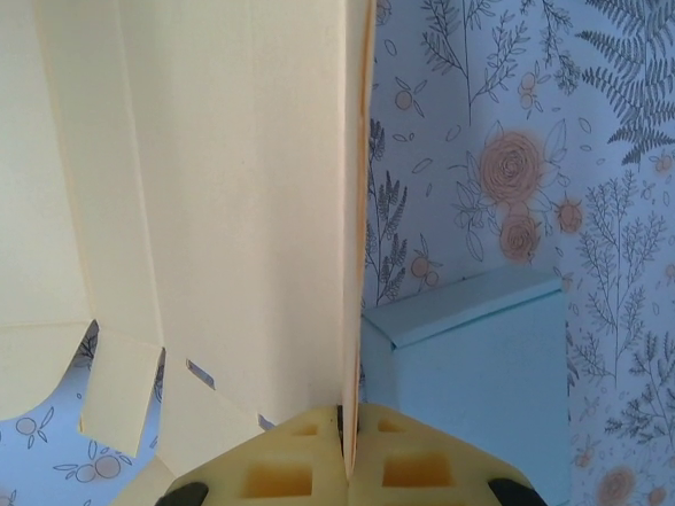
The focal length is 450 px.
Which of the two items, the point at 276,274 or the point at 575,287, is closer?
the point at 276,274

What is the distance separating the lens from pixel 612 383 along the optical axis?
324 millimetres

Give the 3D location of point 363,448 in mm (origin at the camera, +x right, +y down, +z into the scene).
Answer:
(4, 32, 72)

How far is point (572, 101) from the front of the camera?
0.261 m

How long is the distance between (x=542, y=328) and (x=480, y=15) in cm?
16.7

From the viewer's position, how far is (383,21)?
21.7cm

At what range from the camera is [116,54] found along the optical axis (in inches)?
5.76

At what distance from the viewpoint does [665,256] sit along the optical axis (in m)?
0.313

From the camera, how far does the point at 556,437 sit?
255 mm

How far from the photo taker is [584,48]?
0.256 meters

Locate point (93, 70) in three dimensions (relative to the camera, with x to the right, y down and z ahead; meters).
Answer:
(-0.085, -0.063, 0.156)

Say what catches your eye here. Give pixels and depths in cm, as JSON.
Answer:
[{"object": "paper box", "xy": [200, 213], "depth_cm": 13.3}]

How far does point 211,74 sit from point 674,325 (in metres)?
0.374

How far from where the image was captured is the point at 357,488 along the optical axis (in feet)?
0.199

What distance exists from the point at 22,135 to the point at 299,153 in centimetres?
13.9

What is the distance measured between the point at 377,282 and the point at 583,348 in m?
0.169

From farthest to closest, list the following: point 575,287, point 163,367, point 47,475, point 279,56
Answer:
1. point 575,287
2. point 47,475
3. point 163,367
4. point 279,56

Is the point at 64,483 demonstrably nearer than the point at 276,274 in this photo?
No
